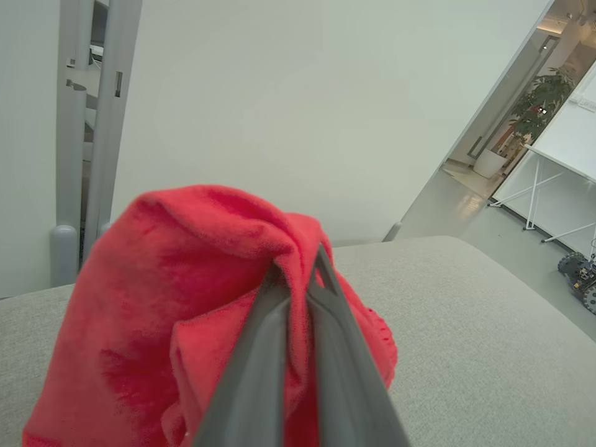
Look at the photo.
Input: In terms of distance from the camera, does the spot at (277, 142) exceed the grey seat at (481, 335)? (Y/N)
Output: Y
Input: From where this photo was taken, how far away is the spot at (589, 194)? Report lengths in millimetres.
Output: 2711
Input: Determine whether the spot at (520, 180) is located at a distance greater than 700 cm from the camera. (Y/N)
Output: N
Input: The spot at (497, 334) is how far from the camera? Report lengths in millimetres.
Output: 490
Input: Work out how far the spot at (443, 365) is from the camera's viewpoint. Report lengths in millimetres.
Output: 379
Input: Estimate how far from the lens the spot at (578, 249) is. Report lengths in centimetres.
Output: 278.5
